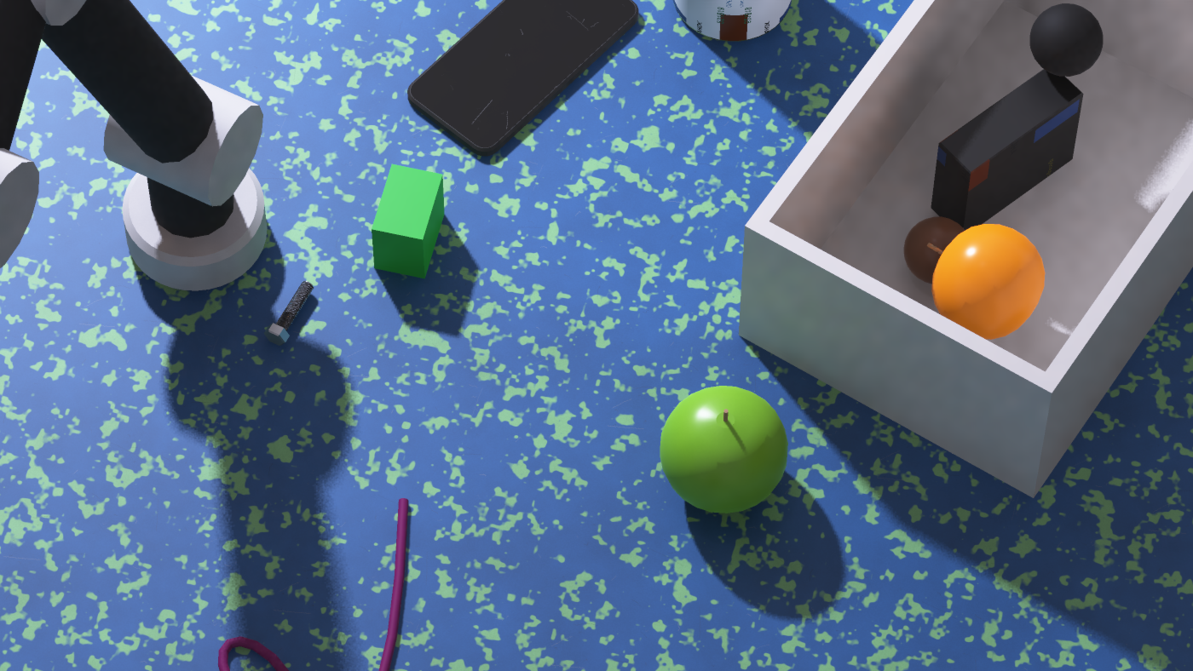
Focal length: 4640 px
> the depth at the block at <408, 220>? Report lengths in metres.
About 2.71 m from the camera.
> Next, the distance between the box at <1006, 150> and the surface at <56, 443>. Report lengths in metres.
That's roughly 0.58 m.
> how far away is the surface at <393, 167> from the camera in this shot
Report lengths in metres.
The surface at <393, 167> sits about 2.73 m away.
